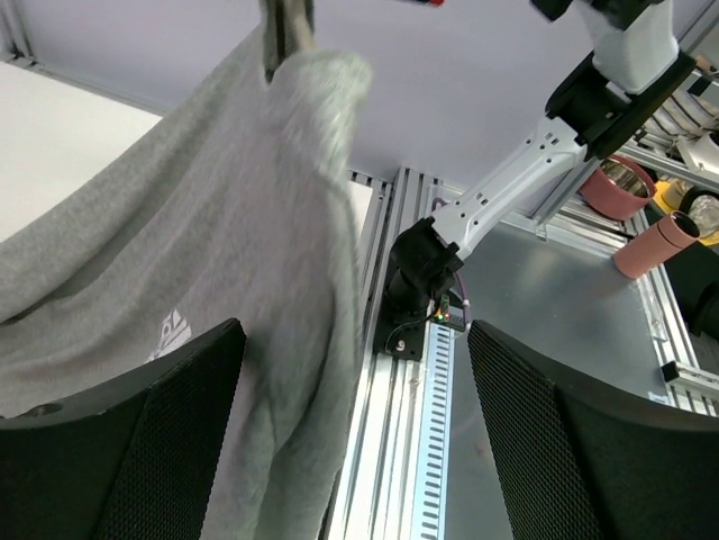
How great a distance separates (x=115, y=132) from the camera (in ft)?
2.323

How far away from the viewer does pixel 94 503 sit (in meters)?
0.069

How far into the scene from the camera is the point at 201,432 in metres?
0.112

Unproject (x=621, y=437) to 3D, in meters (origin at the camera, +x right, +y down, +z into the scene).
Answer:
(0.038, 0.024, 0.064)

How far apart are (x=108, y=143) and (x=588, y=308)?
0.848 m

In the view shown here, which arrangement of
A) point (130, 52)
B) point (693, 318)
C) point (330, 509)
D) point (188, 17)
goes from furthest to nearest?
point (693, 318), point (130, 52), point (188, 17), point (330, 509)

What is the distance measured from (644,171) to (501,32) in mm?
552

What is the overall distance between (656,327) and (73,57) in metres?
1.171

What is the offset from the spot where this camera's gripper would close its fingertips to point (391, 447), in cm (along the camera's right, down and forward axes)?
(3.8, 18.9, 37.8)

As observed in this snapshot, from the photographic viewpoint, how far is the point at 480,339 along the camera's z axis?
13.8 centimetres

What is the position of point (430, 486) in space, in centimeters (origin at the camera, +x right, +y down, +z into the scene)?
(8.2, 25.0, 51.2)

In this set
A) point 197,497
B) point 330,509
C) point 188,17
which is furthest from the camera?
point 188,17

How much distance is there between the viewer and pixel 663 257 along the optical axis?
2.595 ft

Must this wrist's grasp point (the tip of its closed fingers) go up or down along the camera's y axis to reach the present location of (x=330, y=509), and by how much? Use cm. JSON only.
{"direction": "down", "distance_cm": 23.6}

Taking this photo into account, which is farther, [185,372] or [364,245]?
[364,245]

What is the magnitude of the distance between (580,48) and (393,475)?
659 mm

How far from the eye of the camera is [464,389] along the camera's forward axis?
1.977ft

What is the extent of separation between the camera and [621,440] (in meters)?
0.064

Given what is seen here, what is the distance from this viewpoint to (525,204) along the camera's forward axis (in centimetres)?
86.2

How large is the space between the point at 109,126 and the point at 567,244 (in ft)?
2.794

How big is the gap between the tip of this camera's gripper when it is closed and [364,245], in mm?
573

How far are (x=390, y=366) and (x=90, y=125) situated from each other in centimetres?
61.2

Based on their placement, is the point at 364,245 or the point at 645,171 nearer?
the point at 364,245

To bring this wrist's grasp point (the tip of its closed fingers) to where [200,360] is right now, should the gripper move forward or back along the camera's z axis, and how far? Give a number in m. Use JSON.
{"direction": "back", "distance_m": 0.038}

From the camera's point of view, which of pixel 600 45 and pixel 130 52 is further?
pixel 130 52

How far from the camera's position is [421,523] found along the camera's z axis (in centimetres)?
48.6

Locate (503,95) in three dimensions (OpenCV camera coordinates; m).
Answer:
(0.237, -0.297, 0.723)
